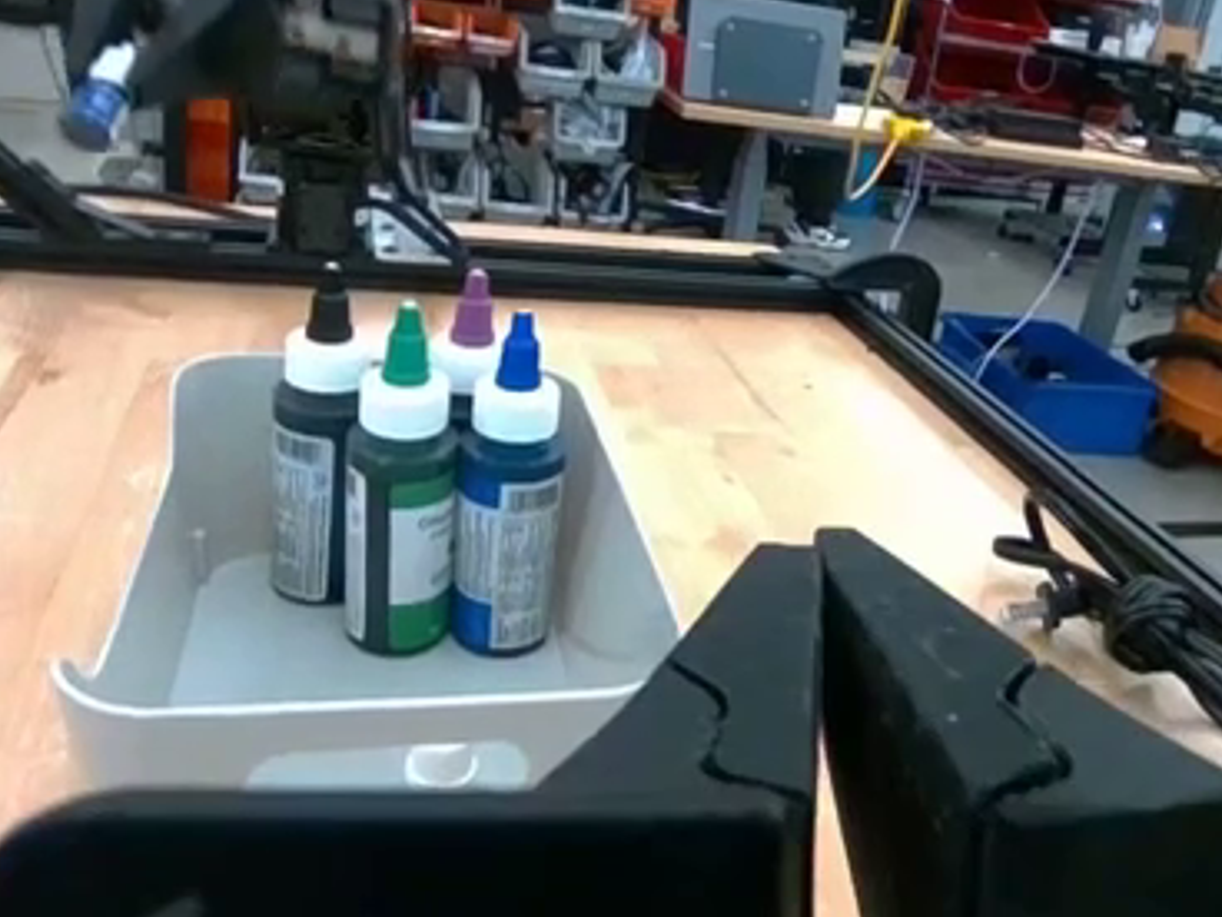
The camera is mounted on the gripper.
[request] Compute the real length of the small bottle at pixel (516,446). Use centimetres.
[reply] 11.5
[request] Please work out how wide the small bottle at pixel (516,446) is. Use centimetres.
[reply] 3.1
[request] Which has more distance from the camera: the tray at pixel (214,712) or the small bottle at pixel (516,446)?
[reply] small bottle
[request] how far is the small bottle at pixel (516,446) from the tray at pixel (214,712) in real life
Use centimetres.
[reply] 13.3
